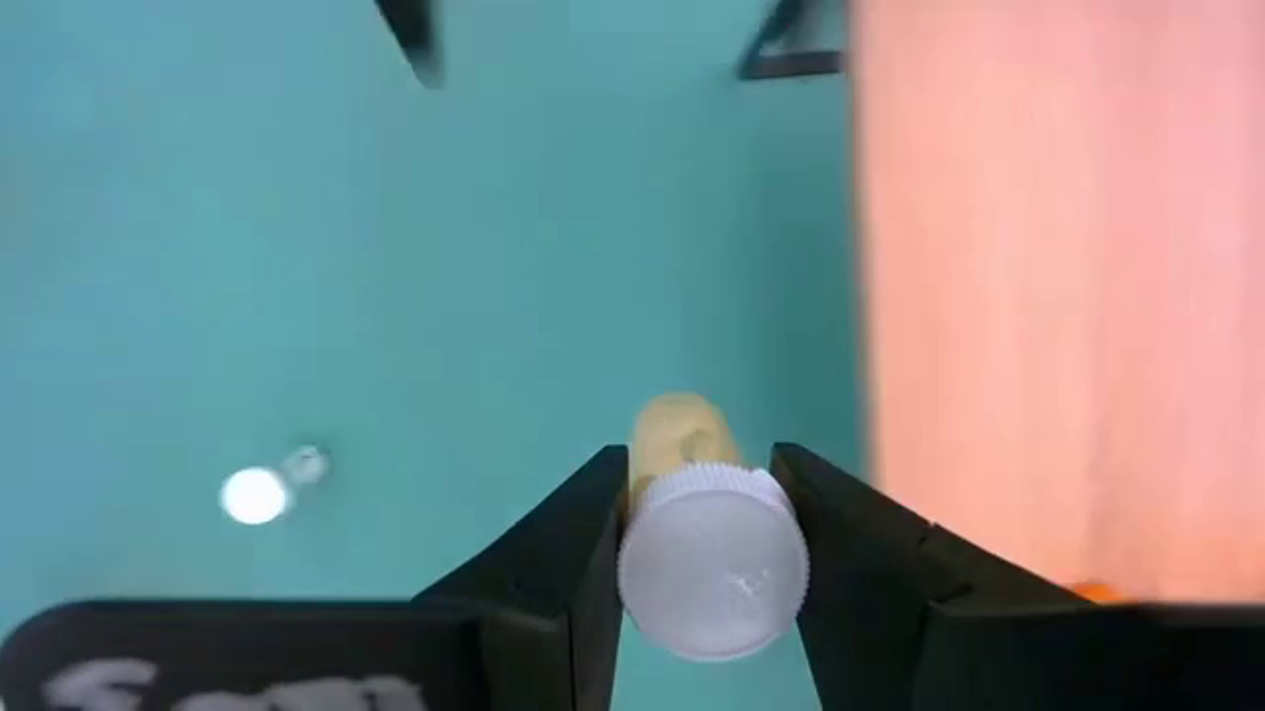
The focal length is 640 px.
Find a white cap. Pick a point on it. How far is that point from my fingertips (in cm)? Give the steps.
Where the fingertips would meet: pixel (697, 467), depth ≈ 10.9 cm
White cap: pixel (714, 552), depth ≈ 8.4 cm
Forward = object depth - fingertip depth = 8.4 - 10.9 = -2.5 cm
Right of the fingertips ≈ 0.0 cm
Down from the fingertips ≈ 0.7 cm
Distance = √(forward² + right² + down²) = √((-2.5)² + 0.0² + 0.7²) = 2.6 cm
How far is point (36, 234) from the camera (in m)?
0.333
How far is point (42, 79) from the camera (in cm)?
32.5
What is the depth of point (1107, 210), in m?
0.213
